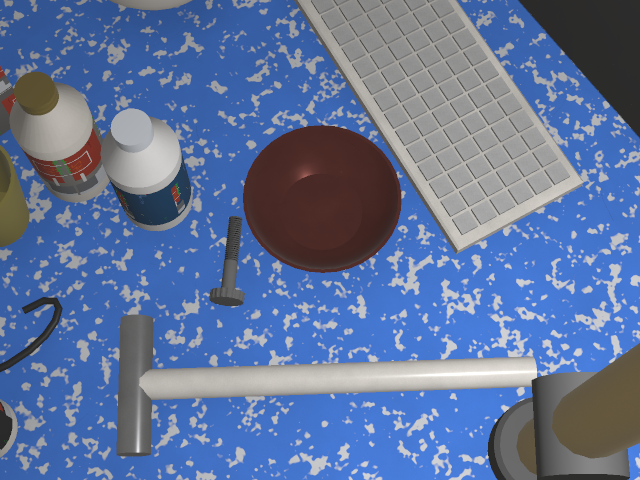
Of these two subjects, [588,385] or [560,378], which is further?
[560,378]

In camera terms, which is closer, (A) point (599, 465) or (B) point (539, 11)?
(A) point (599, 465)

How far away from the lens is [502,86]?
2.894 feet

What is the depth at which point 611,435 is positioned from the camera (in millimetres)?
561

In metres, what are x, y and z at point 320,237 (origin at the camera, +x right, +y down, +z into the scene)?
(0.000, -0.002, 0.845)

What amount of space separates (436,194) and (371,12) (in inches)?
7.38

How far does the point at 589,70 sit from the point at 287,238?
23.06 inches

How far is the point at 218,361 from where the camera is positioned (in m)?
0.812

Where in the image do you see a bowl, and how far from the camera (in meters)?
(322,199), 0.857 meters

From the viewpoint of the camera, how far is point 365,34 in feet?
2.955

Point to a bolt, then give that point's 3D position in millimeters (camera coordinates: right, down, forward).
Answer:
[230,268], at (-74, 24, 817)

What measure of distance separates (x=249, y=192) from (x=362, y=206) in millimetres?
101

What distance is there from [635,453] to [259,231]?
35.5cm

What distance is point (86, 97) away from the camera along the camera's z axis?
2.919 feet

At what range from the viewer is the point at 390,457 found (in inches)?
31.04

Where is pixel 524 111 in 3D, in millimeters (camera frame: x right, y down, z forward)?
(182, -114, 874)

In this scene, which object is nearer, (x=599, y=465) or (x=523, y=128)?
(x=599, y=465)

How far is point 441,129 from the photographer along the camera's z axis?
87.0 centimetres

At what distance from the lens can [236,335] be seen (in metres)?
0.819
